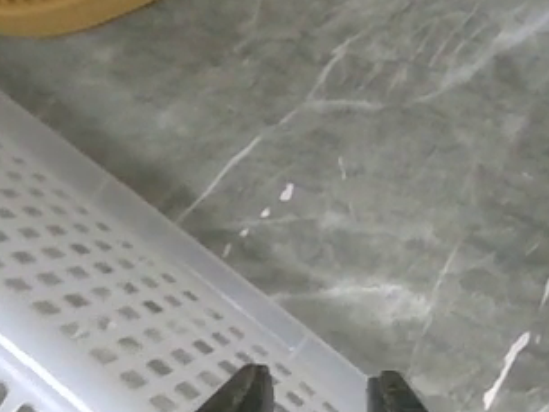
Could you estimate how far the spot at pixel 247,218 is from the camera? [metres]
0.296 m.
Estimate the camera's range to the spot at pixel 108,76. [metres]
0.317 m.
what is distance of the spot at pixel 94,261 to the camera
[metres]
0.254 m.
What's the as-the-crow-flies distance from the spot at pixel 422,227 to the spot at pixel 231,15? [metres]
0.111 m.
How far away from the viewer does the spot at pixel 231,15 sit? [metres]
0.312 m.
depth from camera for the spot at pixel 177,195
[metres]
0.303 m.
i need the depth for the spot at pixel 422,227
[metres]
0.283 m.
